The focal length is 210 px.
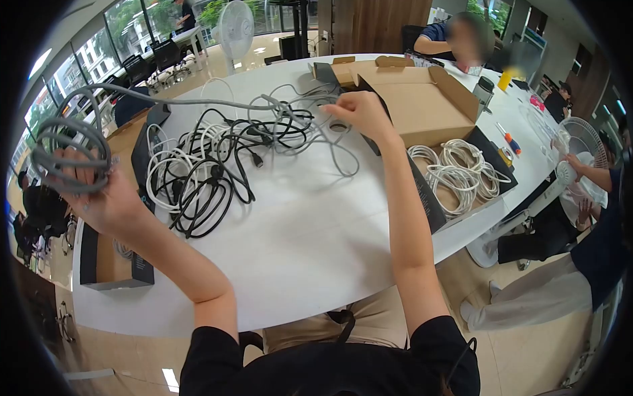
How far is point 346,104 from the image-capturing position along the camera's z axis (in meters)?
0.32

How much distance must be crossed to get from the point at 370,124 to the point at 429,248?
224mm

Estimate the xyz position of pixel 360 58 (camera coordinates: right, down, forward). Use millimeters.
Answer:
(211, -677, 816)

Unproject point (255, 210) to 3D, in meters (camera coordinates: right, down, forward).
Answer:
(-0.134, 0.026, 0.435)

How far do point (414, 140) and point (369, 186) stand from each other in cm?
17.2

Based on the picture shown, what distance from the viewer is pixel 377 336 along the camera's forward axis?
44.4cm

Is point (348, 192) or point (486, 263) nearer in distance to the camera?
point (348, 192)

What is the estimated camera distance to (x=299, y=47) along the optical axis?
190.4 centimetres

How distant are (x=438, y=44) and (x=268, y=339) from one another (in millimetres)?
1747

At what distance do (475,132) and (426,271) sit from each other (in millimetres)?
541

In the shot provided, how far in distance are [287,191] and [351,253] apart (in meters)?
0.19

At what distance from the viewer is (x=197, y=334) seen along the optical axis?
0.711 ft

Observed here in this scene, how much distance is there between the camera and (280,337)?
0.47 meters

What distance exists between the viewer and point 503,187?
41.3cm

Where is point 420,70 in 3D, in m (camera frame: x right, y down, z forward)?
(0.375, -0.466, 0.574)

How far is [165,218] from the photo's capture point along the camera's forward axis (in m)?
0.42

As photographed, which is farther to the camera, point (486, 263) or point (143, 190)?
point (486, 263)

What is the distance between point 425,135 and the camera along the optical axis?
0.47 m

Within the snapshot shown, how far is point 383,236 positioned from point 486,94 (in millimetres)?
607

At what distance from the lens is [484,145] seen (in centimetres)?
49.8
